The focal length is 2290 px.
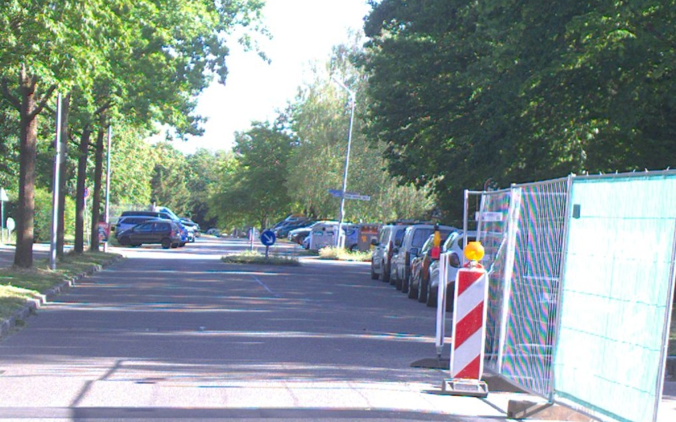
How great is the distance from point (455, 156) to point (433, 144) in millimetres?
9609

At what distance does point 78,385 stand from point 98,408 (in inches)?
101

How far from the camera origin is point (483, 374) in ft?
70.4

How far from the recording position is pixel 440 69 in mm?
66171

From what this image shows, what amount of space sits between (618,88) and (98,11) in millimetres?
11390

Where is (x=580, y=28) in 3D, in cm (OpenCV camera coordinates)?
(474, -356, 4525)

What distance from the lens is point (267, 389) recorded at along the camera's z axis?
68.9ft

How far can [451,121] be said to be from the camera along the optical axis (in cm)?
6758

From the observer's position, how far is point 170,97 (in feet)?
258

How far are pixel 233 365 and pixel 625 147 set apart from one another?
86.7ft

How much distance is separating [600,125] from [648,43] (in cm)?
427

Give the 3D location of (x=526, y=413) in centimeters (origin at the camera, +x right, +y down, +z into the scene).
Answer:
(158, 170, 1931)

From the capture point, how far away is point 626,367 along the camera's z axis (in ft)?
55.6

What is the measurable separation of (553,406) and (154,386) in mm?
4542

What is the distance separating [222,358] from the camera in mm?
26227

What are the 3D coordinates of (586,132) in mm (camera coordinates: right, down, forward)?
(5213, -1638, 48267)

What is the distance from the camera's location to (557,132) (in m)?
49.0

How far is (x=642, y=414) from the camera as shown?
16202 mm
